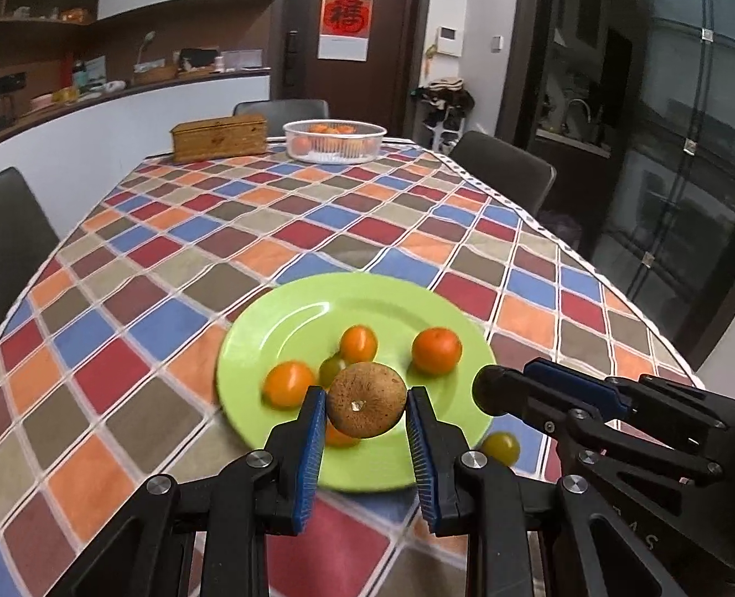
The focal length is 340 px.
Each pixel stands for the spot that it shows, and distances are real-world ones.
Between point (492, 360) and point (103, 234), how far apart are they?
58.4cm

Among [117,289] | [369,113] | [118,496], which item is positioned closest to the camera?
[118,496]

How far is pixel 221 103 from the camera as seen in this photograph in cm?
148.0

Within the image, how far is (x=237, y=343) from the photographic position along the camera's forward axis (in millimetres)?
256

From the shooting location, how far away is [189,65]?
1400 mm

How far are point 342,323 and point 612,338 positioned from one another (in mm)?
327

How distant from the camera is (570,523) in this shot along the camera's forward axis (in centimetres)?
5.1

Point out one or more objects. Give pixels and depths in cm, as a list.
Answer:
- yellow-green fruit (501, 447): 20.0 cm
- brown round fruit (367, 401): 10.5 cm

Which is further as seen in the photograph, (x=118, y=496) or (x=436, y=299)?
(x=436, y=299)

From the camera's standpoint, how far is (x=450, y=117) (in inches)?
74.37

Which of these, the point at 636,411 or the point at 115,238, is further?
the point at 115,238

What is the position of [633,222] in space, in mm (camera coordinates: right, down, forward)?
(1098, -324, 1065)

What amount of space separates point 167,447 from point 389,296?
0.24 metres

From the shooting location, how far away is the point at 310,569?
0.478 ft

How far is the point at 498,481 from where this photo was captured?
67 mm

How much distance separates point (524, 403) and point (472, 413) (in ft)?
0.34

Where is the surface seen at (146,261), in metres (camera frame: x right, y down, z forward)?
(-0.286, -0.050, 0.373)

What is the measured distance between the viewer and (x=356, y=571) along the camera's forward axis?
0.484 ft
